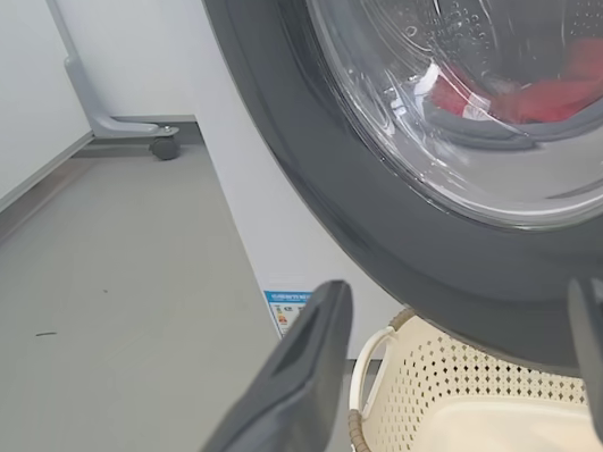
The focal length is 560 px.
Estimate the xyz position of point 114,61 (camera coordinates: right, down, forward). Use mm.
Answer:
(-357, -323, 1233)

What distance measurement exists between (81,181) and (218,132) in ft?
2.836

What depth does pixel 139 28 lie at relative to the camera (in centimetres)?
117.2

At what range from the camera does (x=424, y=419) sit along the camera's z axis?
585mm

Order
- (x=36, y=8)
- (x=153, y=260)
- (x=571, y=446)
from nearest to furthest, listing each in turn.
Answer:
(x=571, y=446)
(x=153, y=260)
(x=36, y=8)

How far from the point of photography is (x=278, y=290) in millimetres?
641

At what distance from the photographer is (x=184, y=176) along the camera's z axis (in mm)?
1247

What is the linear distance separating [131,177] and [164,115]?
14.8cm

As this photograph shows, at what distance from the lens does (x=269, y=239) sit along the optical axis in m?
0.604

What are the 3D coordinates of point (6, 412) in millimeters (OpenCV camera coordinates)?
(-354, 232, 784)

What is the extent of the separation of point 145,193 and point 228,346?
0.524 metres

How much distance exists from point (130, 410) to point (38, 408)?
126 millimetres

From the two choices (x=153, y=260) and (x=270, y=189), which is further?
(x=153, y=260)

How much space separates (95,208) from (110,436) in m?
0.596

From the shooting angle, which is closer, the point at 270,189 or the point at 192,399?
the point at 270,189

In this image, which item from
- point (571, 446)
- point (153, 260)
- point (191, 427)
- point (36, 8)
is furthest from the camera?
point (36, 8)

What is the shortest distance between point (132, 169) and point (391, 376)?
94.1 cm

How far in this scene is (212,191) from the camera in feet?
3.832

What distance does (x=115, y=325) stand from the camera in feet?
2.910

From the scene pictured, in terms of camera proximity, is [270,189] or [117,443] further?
[117,443]

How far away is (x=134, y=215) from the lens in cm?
115.5

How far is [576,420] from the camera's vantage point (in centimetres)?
54.1

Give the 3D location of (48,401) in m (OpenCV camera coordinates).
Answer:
(-0.307, 0.221, 0.786)
